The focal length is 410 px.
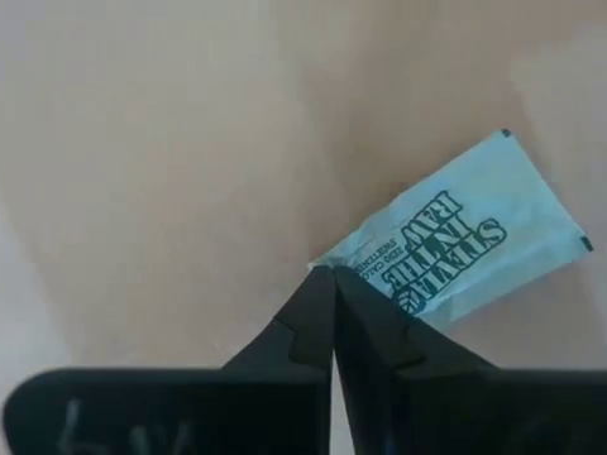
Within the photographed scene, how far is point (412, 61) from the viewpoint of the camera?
103 mm

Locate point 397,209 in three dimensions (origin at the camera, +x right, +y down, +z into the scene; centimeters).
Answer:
(2.4, -0.5, 10.6)

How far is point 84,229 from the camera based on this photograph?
0.379 ft

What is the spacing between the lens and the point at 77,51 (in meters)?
0.109

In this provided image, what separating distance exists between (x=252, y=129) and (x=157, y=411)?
85 millimetres

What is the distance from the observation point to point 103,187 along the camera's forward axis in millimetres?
113

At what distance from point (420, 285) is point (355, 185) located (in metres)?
0.031

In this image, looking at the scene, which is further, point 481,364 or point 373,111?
point 373,111

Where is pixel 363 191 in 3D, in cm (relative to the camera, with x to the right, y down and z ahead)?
(1.5, -0.9, 10.8)

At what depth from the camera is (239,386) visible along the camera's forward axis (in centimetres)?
3.5

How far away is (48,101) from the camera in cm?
11.2

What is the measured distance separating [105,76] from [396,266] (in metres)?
0.093

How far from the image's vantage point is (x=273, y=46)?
0.105 m

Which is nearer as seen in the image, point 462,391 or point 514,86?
point 462,391

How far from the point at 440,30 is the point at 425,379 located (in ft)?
0.277

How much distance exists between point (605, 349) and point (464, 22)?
8.9 centimetres

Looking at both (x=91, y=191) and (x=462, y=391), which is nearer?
(x=462, y=391)

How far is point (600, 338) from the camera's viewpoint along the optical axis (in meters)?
0.107

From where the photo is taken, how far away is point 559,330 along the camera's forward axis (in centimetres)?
10.8

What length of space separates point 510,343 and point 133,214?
0.351 ft

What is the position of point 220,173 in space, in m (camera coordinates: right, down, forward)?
(-0.022, -0.014, 0.110)
